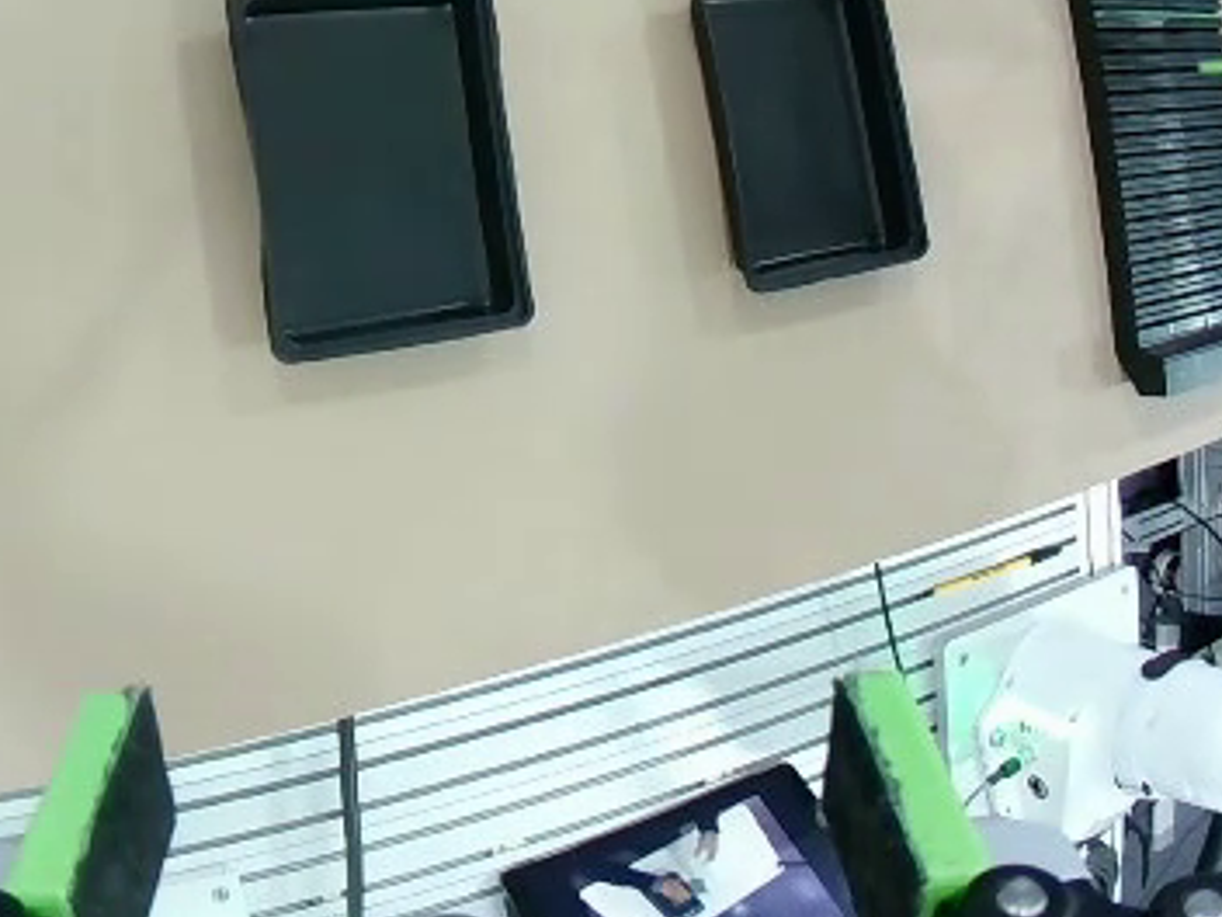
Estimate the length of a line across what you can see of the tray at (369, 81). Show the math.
Physical size ≈ 13.1 cm
Edge pixels: (254, 173), (506, 140)
Apparent size = √((506 - 254)² + (173 - 140)²) = 254 px
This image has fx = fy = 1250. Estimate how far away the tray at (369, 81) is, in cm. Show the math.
Distance from the camera = focal length × physical size / apparent size = 1250 × 13.1 / 254 = 64.5 cm
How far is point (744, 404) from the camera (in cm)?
72.9
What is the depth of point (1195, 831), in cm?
221.9
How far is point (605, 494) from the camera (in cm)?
69.5
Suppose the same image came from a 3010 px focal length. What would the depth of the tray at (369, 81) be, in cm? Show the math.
Distance from the camera = focal length × physical size / apparent size = 3010 × 13.1 / 254 = 155.2 cm
